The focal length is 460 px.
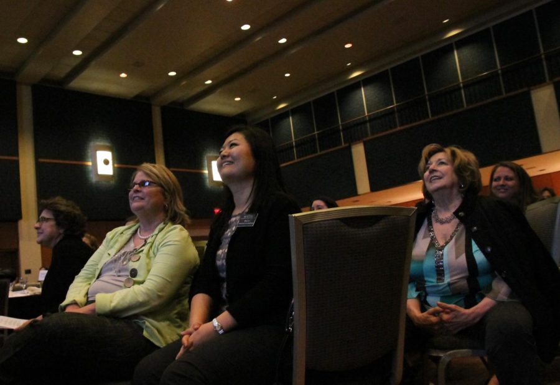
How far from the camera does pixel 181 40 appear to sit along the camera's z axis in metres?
7.96

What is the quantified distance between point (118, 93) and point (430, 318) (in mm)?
9623

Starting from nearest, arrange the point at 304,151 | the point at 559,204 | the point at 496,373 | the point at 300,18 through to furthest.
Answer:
the point at 496,373, the point at 559,204, the point at 300,18, the point at 304,151

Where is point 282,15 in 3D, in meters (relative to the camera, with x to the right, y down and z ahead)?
(0.04, -2.99, 7.82)

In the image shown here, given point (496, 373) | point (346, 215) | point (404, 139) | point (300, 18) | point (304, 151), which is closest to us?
point (346, 215)

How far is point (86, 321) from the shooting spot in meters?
1.51

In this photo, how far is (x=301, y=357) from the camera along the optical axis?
1.18 meters

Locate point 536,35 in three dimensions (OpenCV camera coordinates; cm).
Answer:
(453, -277, 813)

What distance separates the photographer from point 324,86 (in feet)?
35.7

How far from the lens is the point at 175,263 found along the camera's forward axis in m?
1.79

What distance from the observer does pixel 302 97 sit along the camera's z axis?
11258mm

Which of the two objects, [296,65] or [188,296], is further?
[296,65]

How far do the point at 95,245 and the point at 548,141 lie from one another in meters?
6.98

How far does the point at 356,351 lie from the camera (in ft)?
4.01

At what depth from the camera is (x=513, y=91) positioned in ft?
26.9

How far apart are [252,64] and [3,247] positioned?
19.2ft

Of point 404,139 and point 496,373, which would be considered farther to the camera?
point 404,139

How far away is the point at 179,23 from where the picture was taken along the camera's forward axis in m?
7.38

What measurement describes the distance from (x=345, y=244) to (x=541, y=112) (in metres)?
7.71

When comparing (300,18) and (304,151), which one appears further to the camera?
(304,151)

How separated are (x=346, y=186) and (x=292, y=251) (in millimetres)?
8926

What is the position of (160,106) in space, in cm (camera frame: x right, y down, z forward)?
(-280, -201, 1084)

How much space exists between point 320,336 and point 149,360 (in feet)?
2.04
